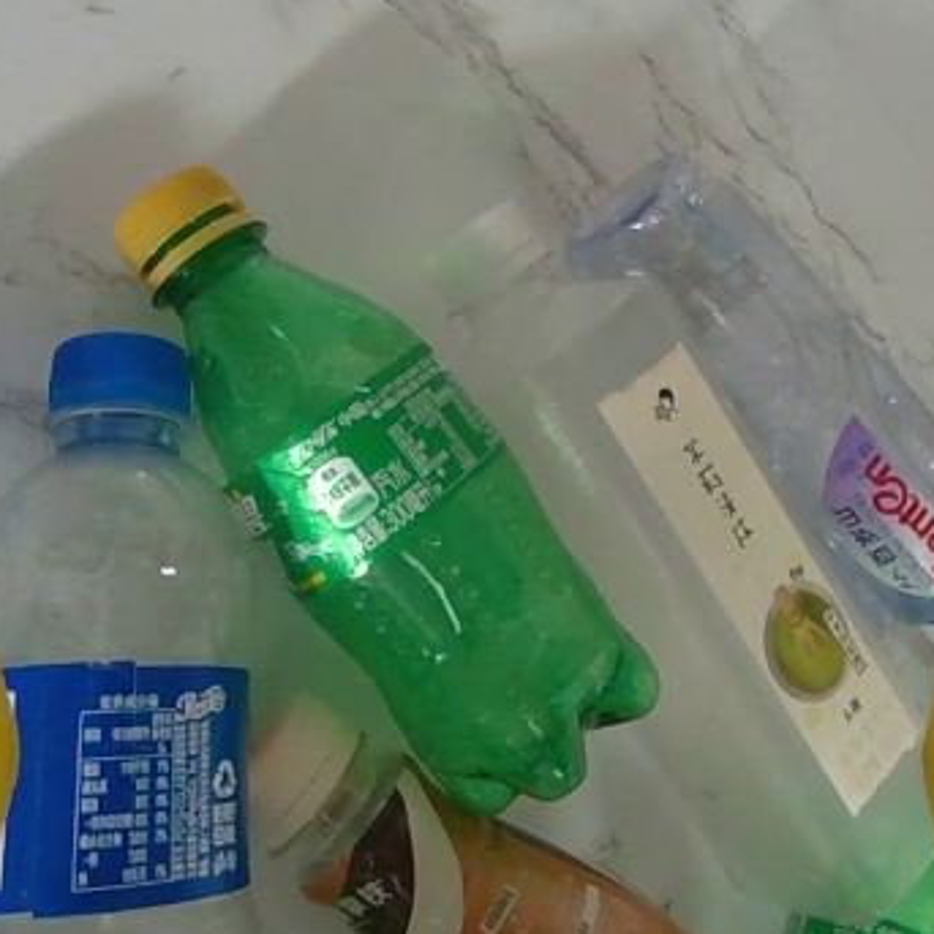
Prompt: What gripper opening do I need for the green bottle at (396,532), in centimetres? Return JSON.
Response: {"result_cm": 5.3}

Prompt: how long is the thing, the green bottle at (396,532)
Answer in centimetres. Return JSON.
Response: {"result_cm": 16.2}

Prompt: How far does the camera sit from the green bottle at (396,532), in centimetres? Return JSON.
Response: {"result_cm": 22.2}

